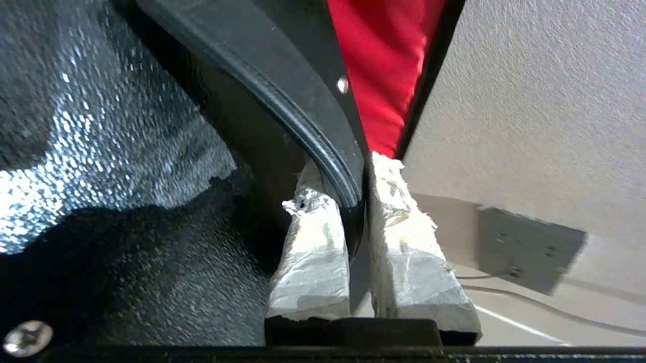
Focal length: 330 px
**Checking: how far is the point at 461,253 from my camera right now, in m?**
0.418 m.

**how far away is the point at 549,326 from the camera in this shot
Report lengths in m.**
The camera is 0.500 m from the point at 549,326.

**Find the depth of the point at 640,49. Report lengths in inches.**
That's 6.3 in.

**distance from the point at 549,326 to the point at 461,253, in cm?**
~23.6 cm

